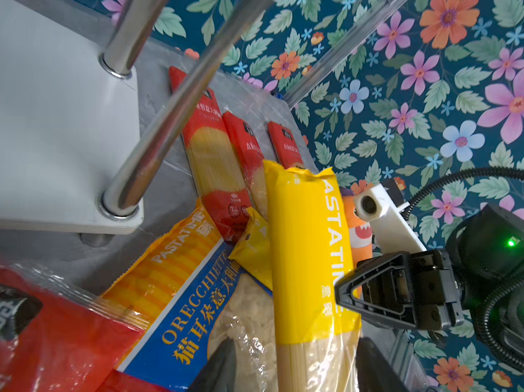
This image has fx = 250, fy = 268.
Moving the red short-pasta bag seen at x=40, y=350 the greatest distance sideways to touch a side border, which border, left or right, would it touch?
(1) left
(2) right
(2) right
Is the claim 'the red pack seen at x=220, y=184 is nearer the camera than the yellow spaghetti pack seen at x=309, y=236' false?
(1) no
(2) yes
(2) yes
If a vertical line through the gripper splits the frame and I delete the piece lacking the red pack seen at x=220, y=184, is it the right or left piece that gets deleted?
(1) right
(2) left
(1) right
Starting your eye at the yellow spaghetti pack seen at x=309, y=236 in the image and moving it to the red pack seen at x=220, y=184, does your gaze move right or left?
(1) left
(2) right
(1) left
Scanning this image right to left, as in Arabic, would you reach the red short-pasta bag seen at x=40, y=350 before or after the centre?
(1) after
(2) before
(1) after
